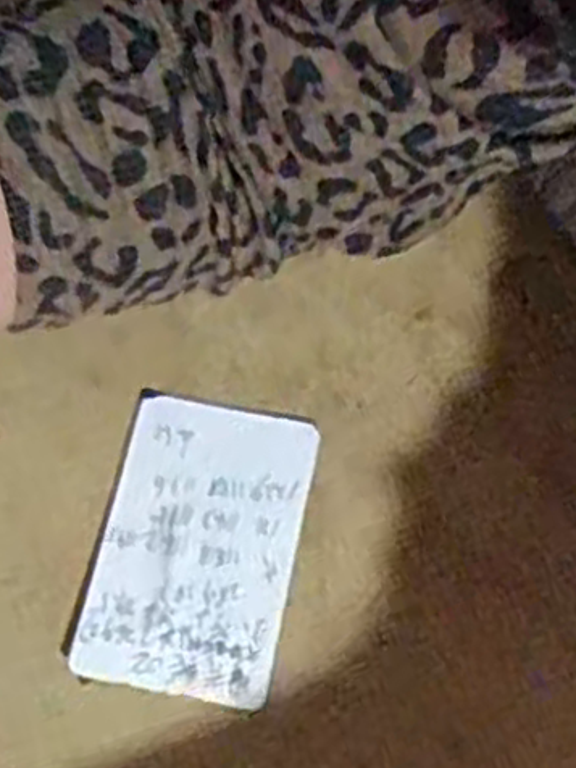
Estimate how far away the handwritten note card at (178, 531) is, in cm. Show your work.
Endpoints: (222, 404), (160, 693)
True span ≈ 9.2 cm
Apparent span = √((222 − 160)² + (693 − 404)²) = 296 px
Focal length ≈ 1110 px
Distance from the camera = focal length × true span ÷ apparent span = 1110 × 9.2 ÷ 296 = 34.5 cm
